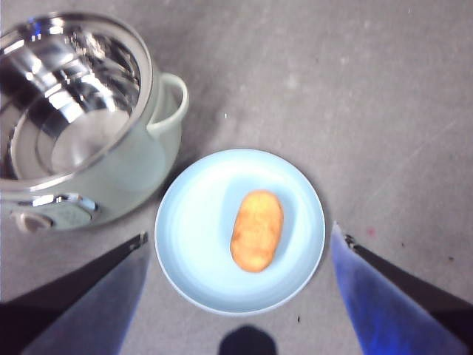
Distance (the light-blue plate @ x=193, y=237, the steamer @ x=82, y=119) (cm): 23.4
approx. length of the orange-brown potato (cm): 8.8
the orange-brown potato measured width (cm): 5.0
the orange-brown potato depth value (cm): 35.0
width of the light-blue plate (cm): 19.9
